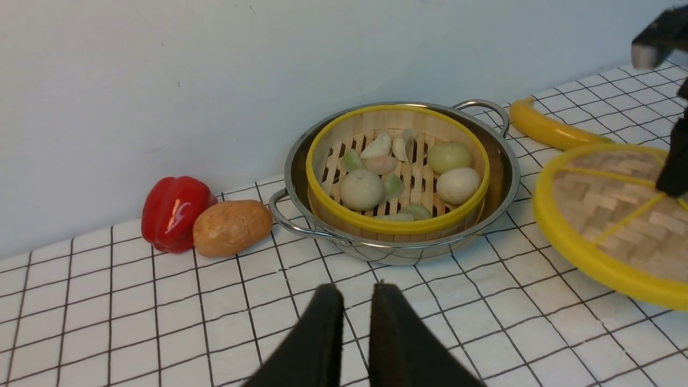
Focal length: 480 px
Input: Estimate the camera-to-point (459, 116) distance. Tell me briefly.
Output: The estimated depth of point (459, 116) from the camera is 0.647 m.
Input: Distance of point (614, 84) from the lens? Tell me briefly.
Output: Point (614, 84) appears at a camera distance of 0.824 m.
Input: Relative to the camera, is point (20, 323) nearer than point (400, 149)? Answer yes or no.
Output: Yes
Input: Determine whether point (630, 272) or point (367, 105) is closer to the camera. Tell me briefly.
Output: Looking at point (630, 272) and point (367, 105), what sits nearer the lens is point (630, 272).
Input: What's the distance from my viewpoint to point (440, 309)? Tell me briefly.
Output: The estimated depth of point (440, 309) from the camera is 0.505 m.
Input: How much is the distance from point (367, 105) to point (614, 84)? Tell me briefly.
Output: The distance from point (367, 105) to point (614, 84) is 0.463 m.
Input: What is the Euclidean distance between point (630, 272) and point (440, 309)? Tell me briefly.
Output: A string stretched from point (630, 272) to point (440, 309) would measure 0.181 m.
